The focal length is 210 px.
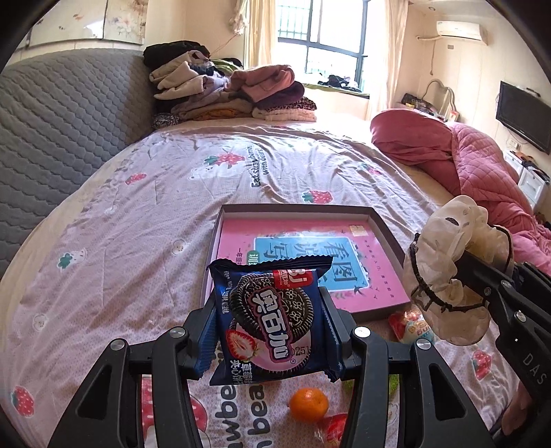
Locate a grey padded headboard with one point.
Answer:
[62, 114]

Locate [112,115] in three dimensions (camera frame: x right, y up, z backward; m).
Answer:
(-0.715, 0.540, -0.632)

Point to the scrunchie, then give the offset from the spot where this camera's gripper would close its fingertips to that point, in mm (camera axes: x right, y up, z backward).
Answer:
[448,276], offset (86, 15, 54)

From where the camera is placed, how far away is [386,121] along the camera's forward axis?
717mm

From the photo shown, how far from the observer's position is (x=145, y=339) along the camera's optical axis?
0.667ft

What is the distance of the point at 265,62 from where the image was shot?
182.0cm

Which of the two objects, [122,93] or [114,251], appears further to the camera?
[122,93]

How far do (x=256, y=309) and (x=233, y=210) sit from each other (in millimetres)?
308

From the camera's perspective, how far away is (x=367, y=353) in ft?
0.21

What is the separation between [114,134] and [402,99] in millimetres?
3370

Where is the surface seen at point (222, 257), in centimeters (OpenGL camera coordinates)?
(-7.6, -3.2, -31.8)

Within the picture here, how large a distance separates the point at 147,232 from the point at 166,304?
0.16 metres

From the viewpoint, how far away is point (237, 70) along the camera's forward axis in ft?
3.02

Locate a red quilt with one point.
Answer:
(482,165)

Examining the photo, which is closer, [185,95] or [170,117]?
[185,95]

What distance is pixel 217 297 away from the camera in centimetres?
9.8

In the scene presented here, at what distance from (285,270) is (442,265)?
0.08m

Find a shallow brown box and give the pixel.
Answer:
(389, 234)

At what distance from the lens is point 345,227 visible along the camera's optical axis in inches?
15.24

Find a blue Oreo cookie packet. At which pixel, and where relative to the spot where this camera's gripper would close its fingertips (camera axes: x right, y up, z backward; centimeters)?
(272, 321), offset (0.0, -0.4, 3.8)

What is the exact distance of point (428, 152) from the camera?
0.63 metres
